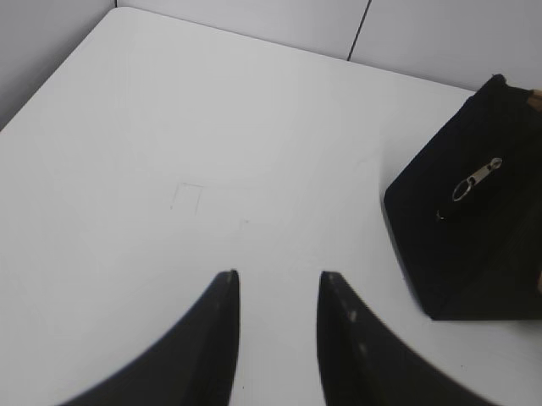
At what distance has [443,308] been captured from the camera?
0.37 metres

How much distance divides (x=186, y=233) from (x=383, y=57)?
443 millimetres

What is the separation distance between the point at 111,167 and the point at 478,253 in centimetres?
34.7

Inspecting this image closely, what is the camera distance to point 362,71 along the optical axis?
642 mm

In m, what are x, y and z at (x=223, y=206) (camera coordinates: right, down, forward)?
(-0.050, 0.016, 0.419)

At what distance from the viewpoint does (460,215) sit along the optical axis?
34.7 centimetres

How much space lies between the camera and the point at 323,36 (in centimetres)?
63.7

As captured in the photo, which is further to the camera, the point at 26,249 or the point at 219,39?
the point at 219,39

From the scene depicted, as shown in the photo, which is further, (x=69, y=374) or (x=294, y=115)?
(x=294, y=115)

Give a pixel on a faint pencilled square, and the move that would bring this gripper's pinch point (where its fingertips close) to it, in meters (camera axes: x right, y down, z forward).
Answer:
(185, 197), offset (-0.090, -0.026, 0.297)

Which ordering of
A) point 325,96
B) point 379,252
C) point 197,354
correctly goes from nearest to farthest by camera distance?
1. point 197,354
2. point 379,252
3. point 325,96

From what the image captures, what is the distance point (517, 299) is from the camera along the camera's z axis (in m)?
0.36

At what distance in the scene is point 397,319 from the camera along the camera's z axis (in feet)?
1.24

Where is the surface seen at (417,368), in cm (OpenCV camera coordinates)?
(2.5, 3.1, 7.3)

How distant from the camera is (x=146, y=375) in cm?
6.9

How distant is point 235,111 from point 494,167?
1.011 feet

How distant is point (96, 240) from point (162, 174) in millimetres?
97

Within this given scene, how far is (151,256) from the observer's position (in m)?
0.37
